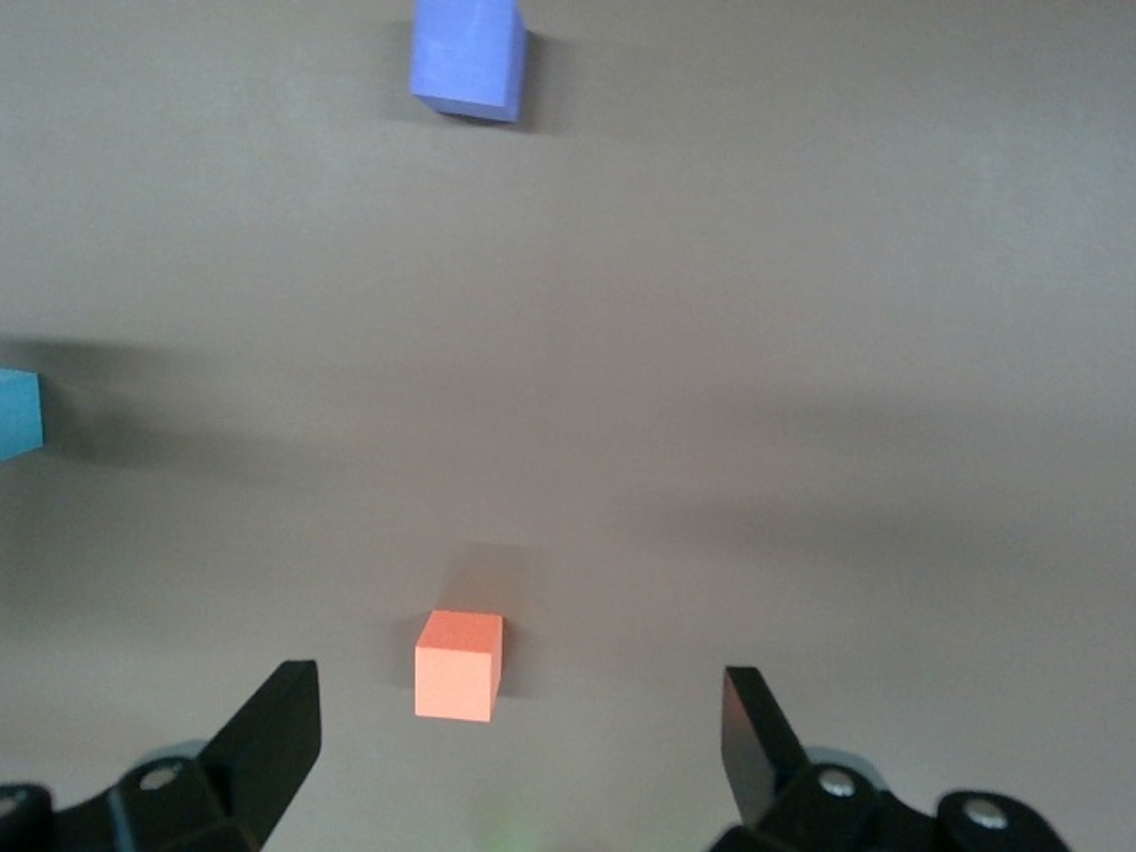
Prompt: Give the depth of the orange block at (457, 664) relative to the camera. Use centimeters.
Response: 53.4 centimeters

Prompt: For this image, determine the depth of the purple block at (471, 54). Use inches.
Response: 16.3 inches

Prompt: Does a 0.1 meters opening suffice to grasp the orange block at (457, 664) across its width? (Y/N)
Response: Y

